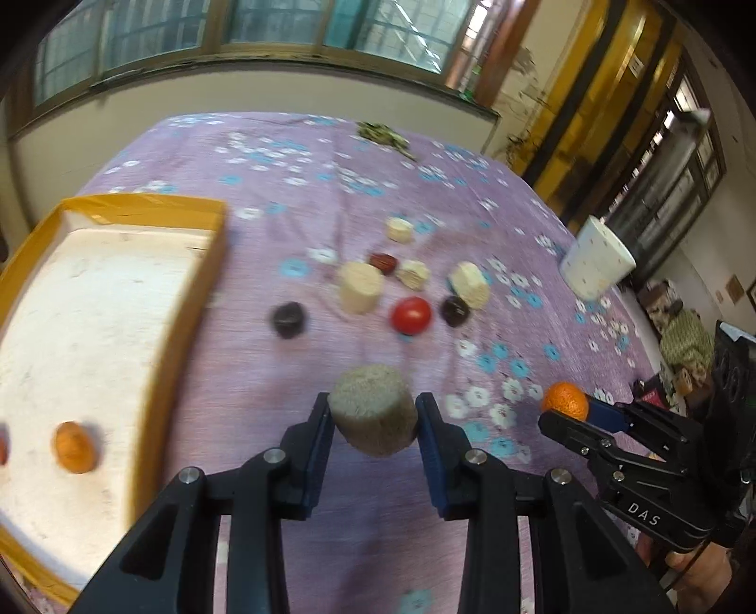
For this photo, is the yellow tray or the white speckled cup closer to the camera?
Between the yellow tray and the white speckled cup, the one closer to the camera is the yellow tray.
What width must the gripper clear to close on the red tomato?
The red tomato measures 3 cm across.
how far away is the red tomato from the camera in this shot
The distance from the camera to the red tomato is 21 cm.
